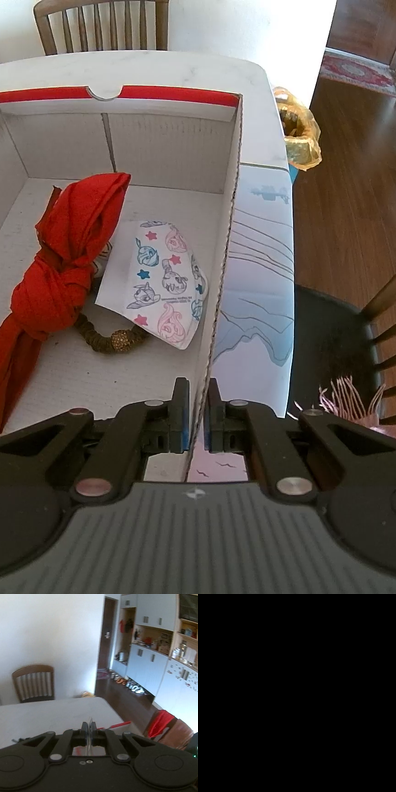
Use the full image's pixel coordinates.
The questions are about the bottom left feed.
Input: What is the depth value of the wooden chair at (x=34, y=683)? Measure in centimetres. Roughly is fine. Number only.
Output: 109
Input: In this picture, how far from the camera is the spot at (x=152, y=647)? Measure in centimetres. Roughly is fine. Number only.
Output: 217
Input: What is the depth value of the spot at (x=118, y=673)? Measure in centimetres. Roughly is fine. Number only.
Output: 307
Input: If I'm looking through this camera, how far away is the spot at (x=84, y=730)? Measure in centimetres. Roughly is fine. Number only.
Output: 11
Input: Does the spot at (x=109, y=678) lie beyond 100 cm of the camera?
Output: Yep
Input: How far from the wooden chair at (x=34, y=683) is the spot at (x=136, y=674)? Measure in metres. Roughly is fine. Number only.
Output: 2.08
